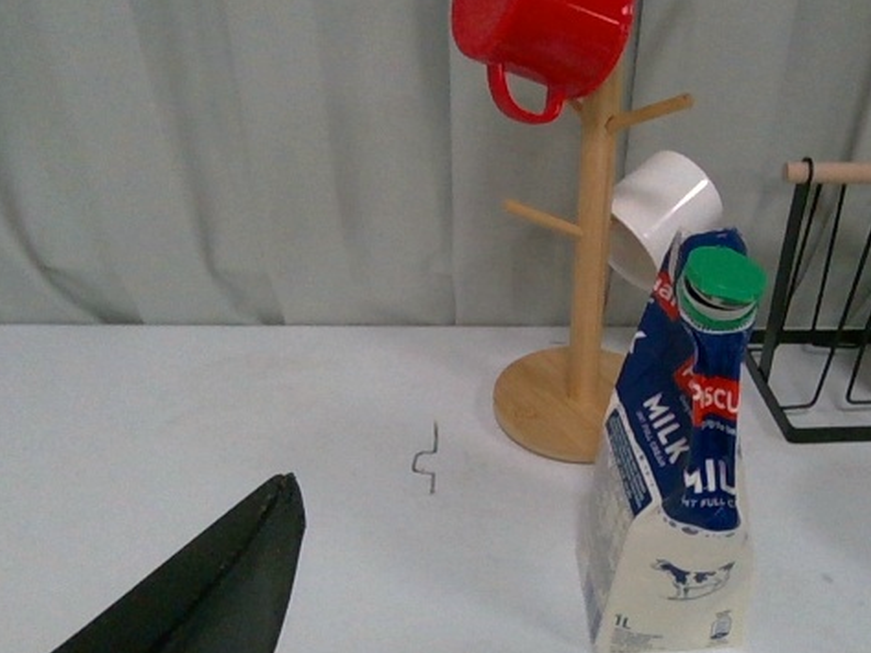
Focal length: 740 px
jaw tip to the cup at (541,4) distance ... 11.7 inches
